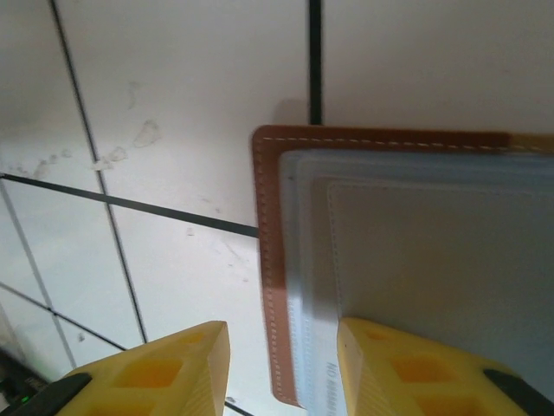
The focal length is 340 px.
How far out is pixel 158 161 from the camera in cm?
12.3

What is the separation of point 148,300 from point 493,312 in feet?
0.470

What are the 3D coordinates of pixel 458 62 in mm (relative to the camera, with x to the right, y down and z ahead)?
(36, -30, 68)

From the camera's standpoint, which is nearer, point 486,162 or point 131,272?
point 486,162

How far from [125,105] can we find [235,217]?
56 mm

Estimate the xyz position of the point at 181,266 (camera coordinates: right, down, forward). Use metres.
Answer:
(-0.039, 0.022, 0.140)

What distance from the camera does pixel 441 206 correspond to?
7.1 cm

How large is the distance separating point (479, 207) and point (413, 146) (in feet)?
0.060

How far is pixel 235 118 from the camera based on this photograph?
0.327 ft

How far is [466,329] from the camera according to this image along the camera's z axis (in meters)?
0.078

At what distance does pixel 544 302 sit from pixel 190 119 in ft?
0.337

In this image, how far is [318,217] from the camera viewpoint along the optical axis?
0.085m

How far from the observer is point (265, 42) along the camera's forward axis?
8.6 cm

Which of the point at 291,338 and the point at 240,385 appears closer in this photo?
the point at 291,338

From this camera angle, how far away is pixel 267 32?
3.35 inches

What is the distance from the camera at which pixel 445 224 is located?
7.2 cm

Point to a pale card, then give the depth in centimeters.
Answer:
[433,260], 7.6 centimeters

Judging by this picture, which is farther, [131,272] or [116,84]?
[131,272]
